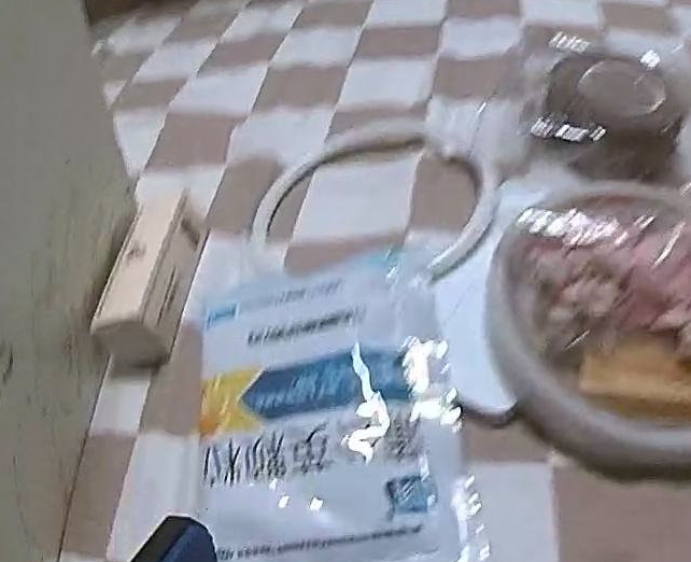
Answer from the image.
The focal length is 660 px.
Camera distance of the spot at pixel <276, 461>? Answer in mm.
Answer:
154 mm
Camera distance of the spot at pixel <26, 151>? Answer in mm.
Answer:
152 mm
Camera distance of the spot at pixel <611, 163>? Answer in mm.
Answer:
208 mm
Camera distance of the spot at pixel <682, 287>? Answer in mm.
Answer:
154 mm
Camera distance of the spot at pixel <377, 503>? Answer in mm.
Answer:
145 mm
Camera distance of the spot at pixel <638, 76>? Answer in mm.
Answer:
211 mm
